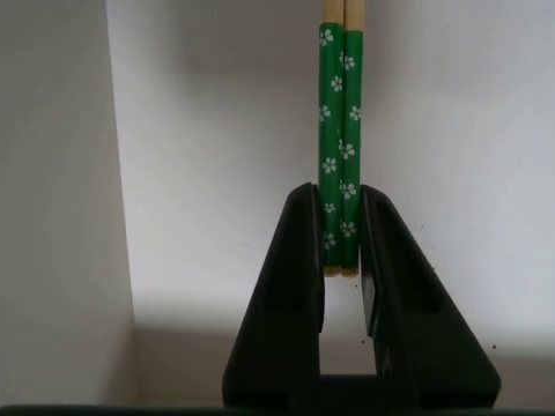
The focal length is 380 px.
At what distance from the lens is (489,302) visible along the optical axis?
0.711ft

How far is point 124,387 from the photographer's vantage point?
0.234m

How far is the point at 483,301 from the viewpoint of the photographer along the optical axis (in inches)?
8.52

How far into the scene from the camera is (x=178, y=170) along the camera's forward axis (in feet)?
0.672

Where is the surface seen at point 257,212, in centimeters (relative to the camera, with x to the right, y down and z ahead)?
(-1.0, 0.2, 20.8)

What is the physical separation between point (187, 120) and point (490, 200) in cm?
16.6

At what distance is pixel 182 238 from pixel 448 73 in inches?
6.38

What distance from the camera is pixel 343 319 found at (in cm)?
20.9

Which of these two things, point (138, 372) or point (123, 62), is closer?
point (123, 62)

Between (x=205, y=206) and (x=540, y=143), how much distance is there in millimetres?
179

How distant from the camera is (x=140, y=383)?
0.841 feet

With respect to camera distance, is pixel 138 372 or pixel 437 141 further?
pixel 138 372

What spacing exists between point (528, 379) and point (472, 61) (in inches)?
8.08

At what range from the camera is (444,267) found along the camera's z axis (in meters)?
0.208

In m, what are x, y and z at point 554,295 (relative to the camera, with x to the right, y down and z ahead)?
(0.166, 0.053, 0.214)

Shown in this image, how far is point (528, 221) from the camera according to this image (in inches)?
7.92

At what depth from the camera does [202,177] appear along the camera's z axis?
205mm

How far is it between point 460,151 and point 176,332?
196 millimetres

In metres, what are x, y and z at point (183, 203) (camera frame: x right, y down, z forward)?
(-0.050, -0.002, 0.212)

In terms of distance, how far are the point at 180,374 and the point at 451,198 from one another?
20.1 cm
